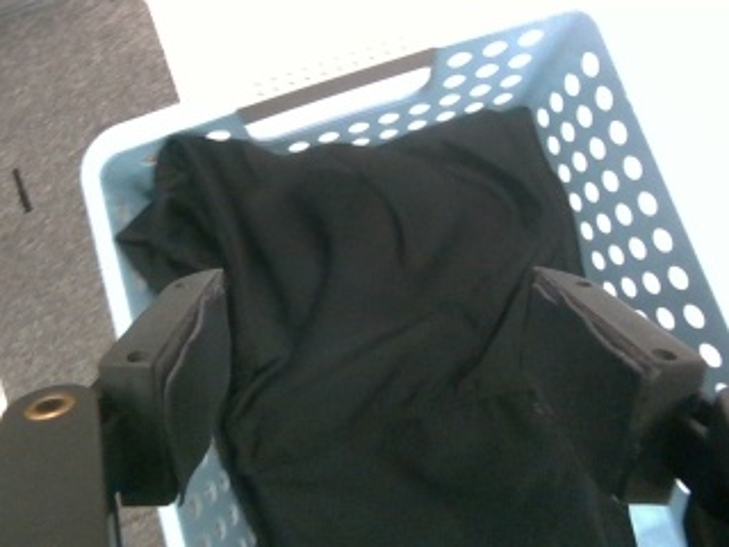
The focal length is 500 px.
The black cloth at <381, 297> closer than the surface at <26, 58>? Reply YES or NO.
YES

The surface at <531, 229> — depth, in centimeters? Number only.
24.8

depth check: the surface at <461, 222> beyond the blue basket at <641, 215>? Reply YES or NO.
YES

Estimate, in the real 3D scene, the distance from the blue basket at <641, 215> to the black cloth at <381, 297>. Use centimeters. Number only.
11.2

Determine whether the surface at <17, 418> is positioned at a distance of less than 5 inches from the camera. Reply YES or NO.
YES

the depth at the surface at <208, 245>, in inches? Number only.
7.9

